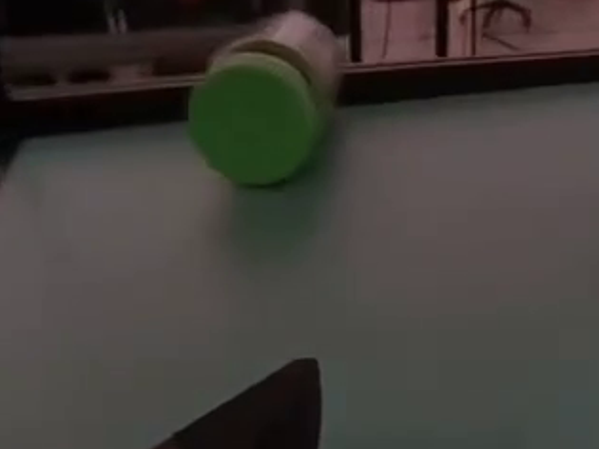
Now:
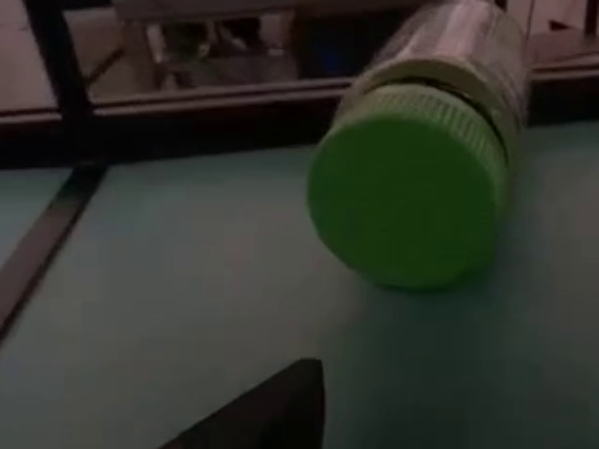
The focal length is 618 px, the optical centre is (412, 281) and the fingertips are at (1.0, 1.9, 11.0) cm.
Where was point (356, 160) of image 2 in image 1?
[222, 97]
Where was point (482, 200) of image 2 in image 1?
[303, 122]
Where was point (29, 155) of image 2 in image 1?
out of view
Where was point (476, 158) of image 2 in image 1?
[297, 93]
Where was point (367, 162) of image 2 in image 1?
[230, 98]
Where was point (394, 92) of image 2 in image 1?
[247, 55]
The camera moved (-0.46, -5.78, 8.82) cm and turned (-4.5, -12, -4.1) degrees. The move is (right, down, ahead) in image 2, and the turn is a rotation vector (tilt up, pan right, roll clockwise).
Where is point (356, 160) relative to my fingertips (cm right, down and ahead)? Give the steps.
In image 1: (222, 97)
Lens distortion: small
Without the rotation = (222, 97) rotated by (4.5, 12, 4.1) degrees = (369, 43)
Disparity in y = 43 - 160 = -117 px
Pixels from centre = 43 - 281 = -238 px
Depth = (focal length × move down - pixels from centre × move ahead) / disparity = (618 × (-5.78) - (-238) × 8.82) / (-117) = (-3572.04 - (-2099.16)) / (-117) = -1472.88 / (-117) = 12.6 cm
Right of the camera = (x - centre x) × depth / focal length = (356 - 412) × 12.6 / 618 = -1.1 cm
Down from the camera = (y - centre y) × depth / focal length = (160 - 281) × 12.6 / 618 = -2.5 cm
Offset = (right, down, depth) - fingertips = (-1.1, -2.5, 12.6) - (1.0, 1.9, 11.0) = (-2.1, -4.4, 1.6) cm
Would the fingertips close on that exact spot? no
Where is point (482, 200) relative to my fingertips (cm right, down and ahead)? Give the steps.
In image 1: (303, 122)
Lens distortion: small
Without the rotation = (303, 122) rotated by (4.5, 12, 4.1) degrees = (446, 69)
Disparity in y = 69 - 200 = -131 px
Pixels from centre = 69 - 281 = -212 px
Depth = (focal length × move down - pixels from centre × move ahead) / disparity = (618 × (-5.78) - (-212) × 8.82) / (-131) = (-3572.04 - (-1869.84)) / (-131) = -1702.2 / (-131) = 13.0 cm
Right of the camera = (x - centre x) × depth / focal length = (482 - 412) × 13.0 / 618 = 1.5 cm
Down from the camera = (y - centre y) × depth / focal length = (200 - 281) × 13.0 / 618 = -1.7 cm
Offset = (right, down, depth) - fingertips = (1.5, -1.7, 13.0) - (1.0, 1.9, 11.0) = (0.5, -3.6, 2.0) cm
Would the fingertips close on that exact spot? no
